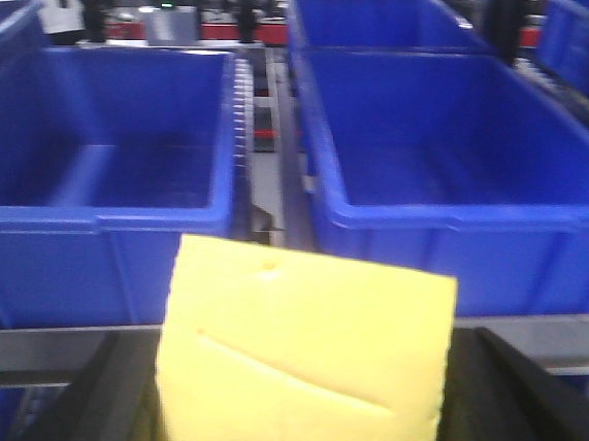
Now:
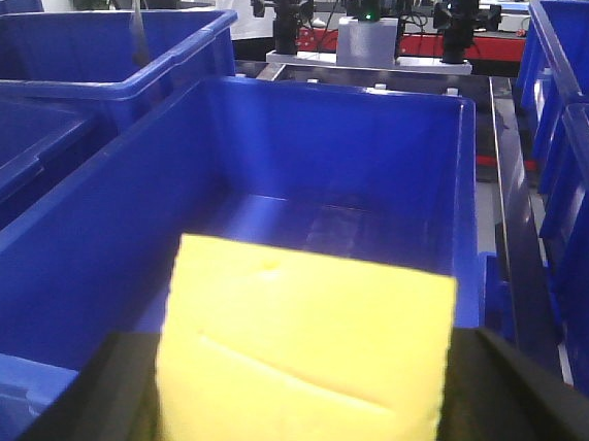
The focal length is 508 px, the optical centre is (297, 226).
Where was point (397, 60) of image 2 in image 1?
[200, 42]
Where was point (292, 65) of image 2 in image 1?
[104, 46]
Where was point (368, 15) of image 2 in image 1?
[166, 4]
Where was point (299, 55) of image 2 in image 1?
[109, 42]
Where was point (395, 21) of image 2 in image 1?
[192, 9]
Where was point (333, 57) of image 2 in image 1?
[142, 42]
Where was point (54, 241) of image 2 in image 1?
out of view
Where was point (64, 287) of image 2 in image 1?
out of view
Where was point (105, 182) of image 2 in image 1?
out of view
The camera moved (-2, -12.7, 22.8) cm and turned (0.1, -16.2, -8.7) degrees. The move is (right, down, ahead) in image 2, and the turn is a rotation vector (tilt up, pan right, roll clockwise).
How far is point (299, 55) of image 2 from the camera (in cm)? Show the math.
In image 1: (109, 42)
Lens distortion: small
With the camera's turn undone = (109, 42) rotated by (-0.1, 16.2, 8.7) degrees = (288, 38)
Parallax in y = 38 − 55 = -17 px
Pixels from centre = 38 − 226 = -188 px
Depth = (focal length × move down − pixels from centre × move ahead) ÷ parallax = (508 × (-12.7) − (-188) × 22.8) ÷ (-17) = (-6451.6 − (-4286.4)) ÷ (-17) = -2165.2 ÷ (-17) = 127.4 cm
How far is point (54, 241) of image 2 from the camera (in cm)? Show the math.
In image 1: out of view, so can't triangulate
Estimated depth ≈ 43.6 cm
